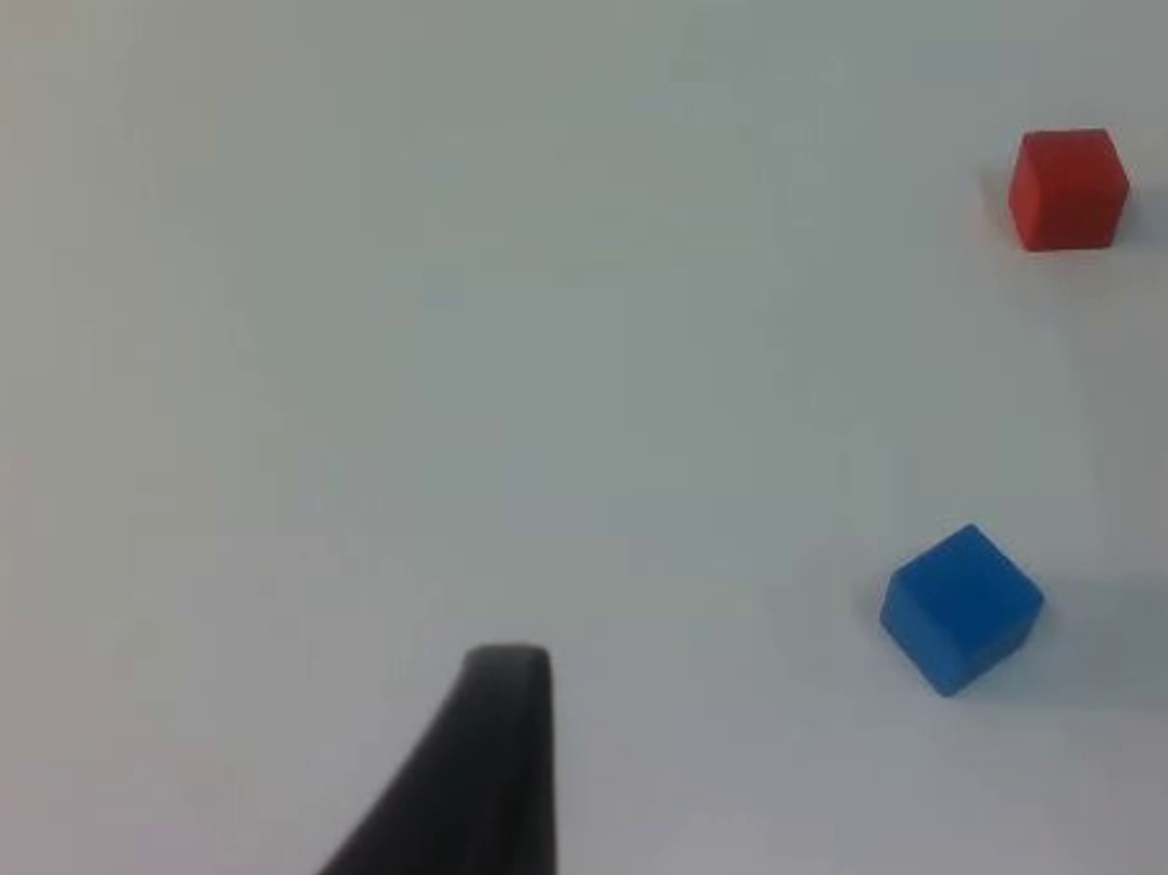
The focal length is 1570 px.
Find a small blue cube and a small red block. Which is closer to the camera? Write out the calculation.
Small blue cube: at (960, 608), depth ≈ 41.9 cm
Small red block: at (1068, 186), depth ≈ 51.8 cm
Compare the depths: 41.9 < 51.8
Closer: small blue cube
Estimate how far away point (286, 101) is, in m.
0.595
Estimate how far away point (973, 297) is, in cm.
52.3
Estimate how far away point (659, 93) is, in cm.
59.2
